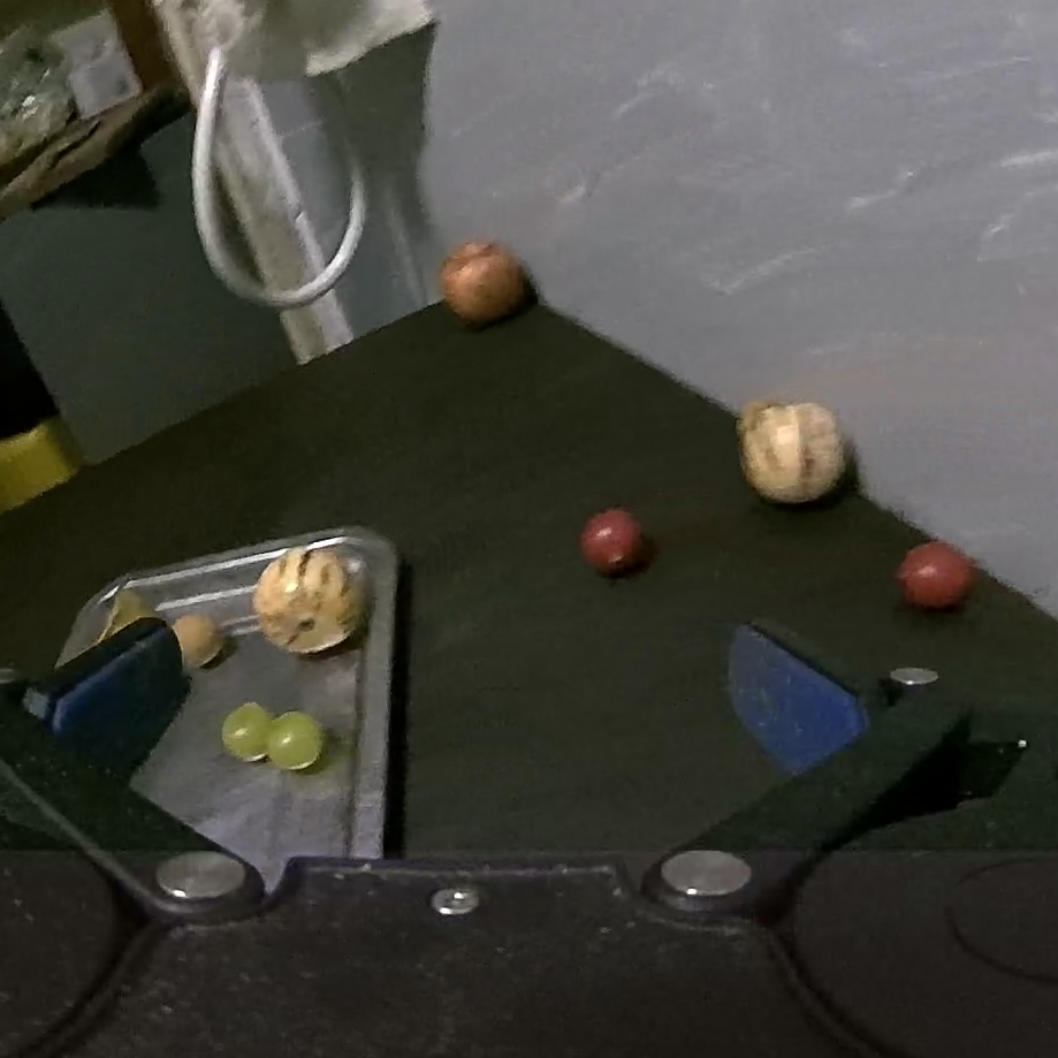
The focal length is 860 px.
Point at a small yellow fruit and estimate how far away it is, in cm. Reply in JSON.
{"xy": [793, 454], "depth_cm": 38.9}
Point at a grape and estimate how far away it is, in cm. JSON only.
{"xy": [244, 730], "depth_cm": 36.8}
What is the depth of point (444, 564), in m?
0.458
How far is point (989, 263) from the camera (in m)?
0.278
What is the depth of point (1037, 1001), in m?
0.035
